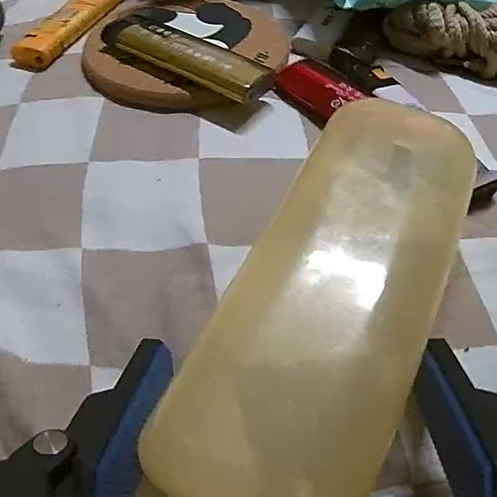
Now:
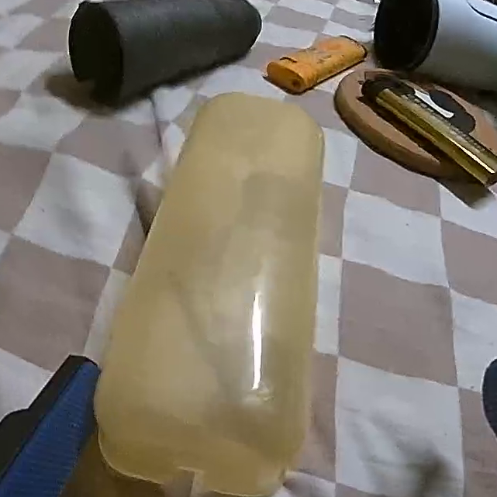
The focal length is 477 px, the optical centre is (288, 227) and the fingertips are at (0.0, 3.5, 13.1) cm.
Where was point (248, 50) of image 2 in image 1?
out of view
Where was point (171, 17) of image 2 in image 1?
out of view
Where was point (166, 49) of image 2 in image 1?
out of view
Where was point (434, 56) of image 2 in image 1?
out of view
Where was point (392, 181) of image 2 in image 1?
[136, 135]
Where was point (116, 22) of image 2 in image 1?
out of view
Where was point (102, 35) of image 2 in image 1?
out of view
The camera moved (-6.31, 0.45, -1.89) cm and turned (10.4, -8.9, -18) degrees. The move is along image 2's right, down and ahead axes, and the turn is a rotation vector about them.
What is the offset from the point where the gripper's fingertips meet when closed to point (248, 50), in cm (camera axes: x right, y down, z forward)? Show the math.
Same point in image 1: out of view, so can't triangulate
Depth by eye ≈ 25.6 cm
Right of the camera ≈ -2.3 cm
Down from the camera ≈ -10.0 cm
From the fingertips = (right, down, depth) − fingertips = (-2.3, -10.0, 25.6) − (0.0, 3.5, 13.1) = (-2.3, -13.5, 12.5) cm
Between the fingers? no
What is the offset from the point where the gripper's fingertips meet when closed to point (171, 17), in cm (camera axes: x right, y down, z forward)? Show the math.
Same point in image 1: out of view, so can't triangulate
Depth by eye ≈ 19.3 cm
Right of the camera ≈ -5.2 cm
Down from the camera ≈ -9.3 cm
From the fingertips = (right, down, depth) − fingertips = (-5.2, -9.3, 19.3) − (0.0, 3.5, 13.1) = (-5.2, -12.8, 6.2) cm
Between the fingers? no
